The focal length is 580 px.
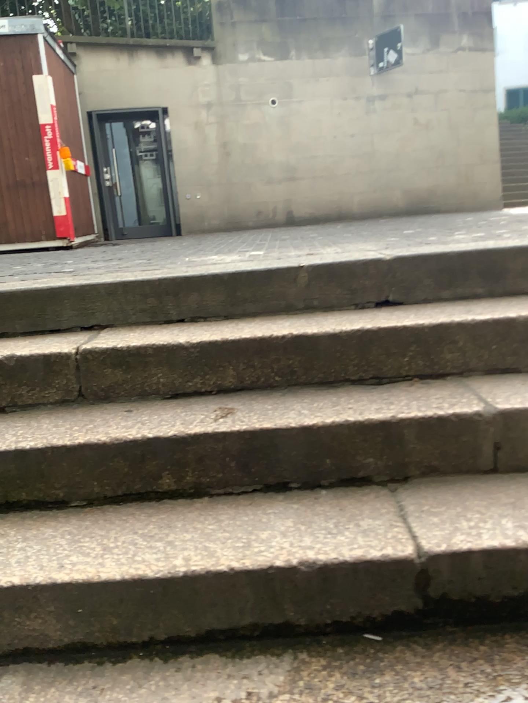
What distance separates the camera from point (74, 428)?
1501 mm

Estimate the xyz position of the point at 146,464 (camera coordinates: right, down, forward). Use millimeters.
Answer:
(-292, 301, 1454)

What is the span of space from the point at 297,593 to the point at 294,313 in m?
0.98

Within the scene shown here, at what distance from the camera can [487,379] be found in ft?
5.44

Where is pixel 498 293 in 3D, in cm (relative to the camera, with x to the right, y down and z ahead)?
(78, -17, 194)

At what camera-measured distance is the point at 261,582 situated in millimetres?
1174

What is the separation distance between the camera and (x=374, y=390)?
1.66 meters

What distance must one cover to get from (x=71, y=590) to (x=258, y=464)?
1.66 feet

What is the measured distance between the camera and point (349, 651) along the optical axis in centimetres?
115

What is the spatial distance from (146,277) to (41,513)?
2.76 feet

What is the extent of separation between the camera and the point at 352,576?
3.84 ft

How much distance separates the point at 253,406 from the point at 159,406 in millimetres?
270

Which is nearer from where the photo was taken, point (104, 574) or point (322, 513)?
point (104, 574)

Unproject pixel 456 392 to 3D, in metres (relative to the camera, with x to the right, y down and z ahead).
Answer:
(0.52, 0.13, 1.57)

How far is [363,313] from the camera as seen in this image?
185 centimetres

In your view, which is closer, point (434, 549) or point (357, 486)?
point (434, 549)

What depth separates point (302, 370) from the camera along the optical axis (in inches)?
67.4

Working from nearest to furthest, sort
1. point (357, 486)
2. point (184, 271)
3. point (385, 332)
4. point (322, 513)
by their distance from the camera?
1. point (322, 513)
2. point (357, 486)
3. point (385, 332)
4. point (184, 271)

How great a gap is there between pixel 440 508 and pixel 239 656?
21.0 inches

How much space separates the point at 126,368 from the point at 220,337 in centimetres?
29

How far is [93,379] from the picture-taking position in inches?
67.2

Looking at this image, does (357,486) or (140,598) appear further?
(357,486)

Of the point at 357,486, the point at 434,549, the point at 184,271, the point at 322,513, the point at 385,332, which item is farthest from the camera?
the point at 184,271
